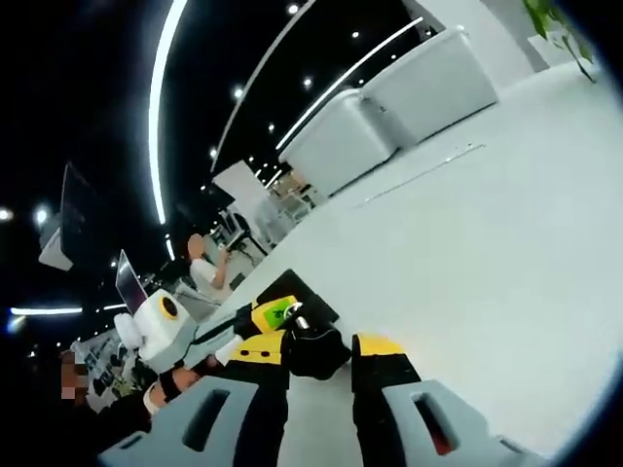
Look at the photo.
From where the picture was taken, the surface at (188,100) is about 2031 millimeters away.
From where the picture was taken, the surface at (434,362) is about 79 millimeters away.
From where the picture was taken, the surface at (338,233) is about 380 millimeters away.
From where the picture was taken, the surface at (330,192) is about 876 millimeters away.
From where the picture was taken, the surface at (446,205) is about 189 millimeters away.
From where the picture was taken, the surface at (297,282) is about 204 millimeters away.
